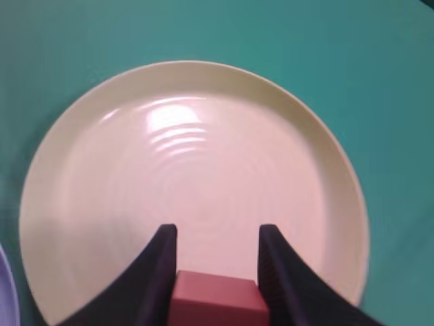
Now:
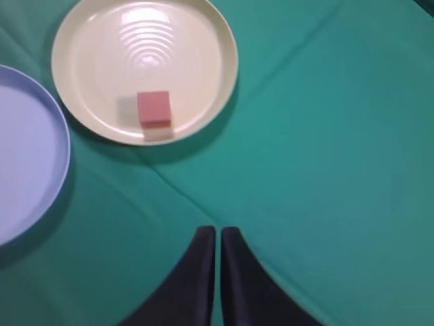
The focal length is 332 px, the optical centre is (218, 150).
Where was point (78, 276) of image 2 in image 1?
out of view
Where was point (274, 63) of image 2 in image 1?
[408, 209]
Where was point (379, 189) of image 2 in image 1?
out of view
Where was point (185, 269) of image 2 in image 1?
on the gripper
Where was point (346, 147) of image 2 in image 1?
out of view
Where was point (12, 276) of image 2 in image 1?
out of view
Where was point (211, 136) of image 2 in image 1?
out of view
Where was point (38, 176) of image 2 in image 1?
out of view
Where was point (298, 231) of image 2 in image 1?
out of view
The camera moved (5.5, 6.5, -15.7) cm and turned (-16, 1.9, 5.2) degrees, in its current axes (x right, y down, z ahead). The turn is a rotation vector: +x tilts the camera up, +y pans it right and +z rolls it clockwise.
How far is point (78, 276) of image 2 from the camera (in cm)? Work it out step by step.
Match in image 1: out of view, so can't triangulate
Depth by eye ~ 31.9 cm
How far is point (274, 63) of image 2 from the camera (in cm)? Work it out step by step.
Match in image 1: (408, 209)
Lens distortion: small
Corrected for the turn = (408, 209) rotated by (16, -1.9, -5.2) degrees = (393, 99)
Shift in x = 393 - 274 = 119 px
Pixels from centre = 393 - 218 = 175 px
Depth = (focal length * move right - pixels from centre * move ahead) / shift = (332 * 5.5 - 175 * (-15.7)) / 119 = (1826 - (-2747.5)) / 119 = 4573.5 / 119 = 38.4 cm
